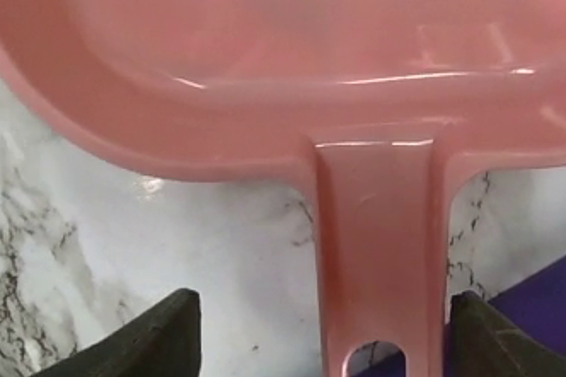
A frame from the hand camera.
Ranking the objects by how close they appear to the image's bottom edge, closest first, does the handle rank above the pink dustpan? yes
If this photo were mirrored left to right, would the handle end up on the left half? yes
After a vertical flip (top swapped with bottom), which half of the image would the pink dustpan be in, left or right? right
